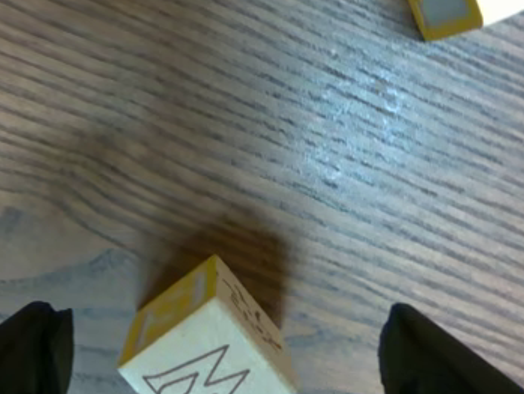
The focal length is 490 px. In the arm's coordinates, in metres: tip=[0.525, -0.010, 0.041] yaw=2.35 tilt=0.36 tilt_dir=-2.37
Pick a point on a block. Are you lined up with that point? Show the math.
Block: at (204, 358)
Where the gripper would land: (204, 307)
Gap right in the image ~ -0.001 m
Gap up in the image ~ -0.012 m
Image right, in the arm's axes = (cos(yaw), sin(yaw)) = (cos(2.35), sin(2.35)) = (-0.703, 0.711)
Image up, in the arm's axes = (-sin(yaw), cos(yaw)) = (-0.711, -0.703)
Move = gap right * image right + gap up * image up = -0.001 * (-0.703, 0.711) + (-0.012) * (-0.711, -0.703) = (0.009, 0.008) m
Target = tip + move = (0.525, -0.010) + (0.009, 0.008) = (0.534, -0.002) m
Distance to move = sqrt(0.009**2 + 0.008**2) = 0.012 m
Lined up (within 0.02 m)? 0.012 < 0.02, so yes
